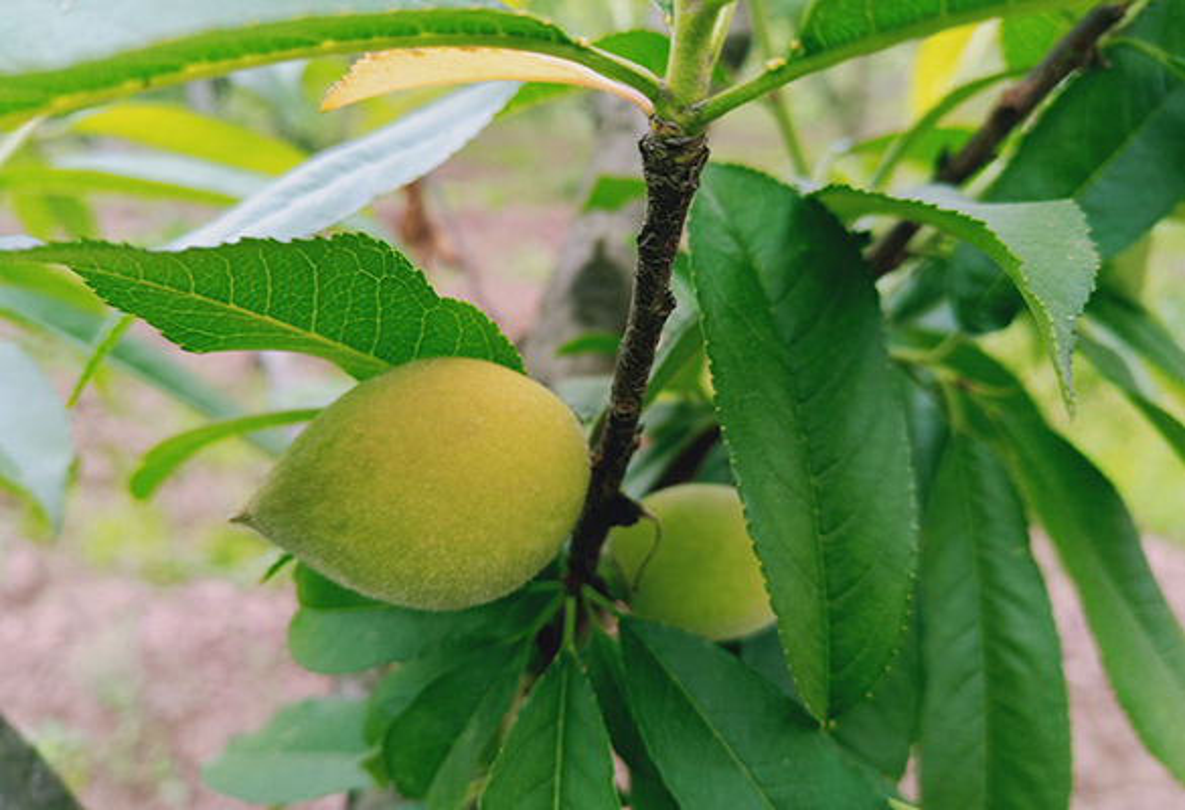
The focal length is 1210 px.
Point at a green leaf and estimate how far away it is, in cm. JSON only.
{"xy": [807, 426], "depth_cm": 17.0}
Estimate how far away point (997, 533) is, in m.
0.21
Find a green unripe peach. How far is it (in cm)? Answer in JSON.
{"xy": [432, 484], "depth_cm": 15.0}
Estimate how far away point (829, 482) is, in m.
0.17
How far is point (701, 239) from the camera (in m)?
0.17
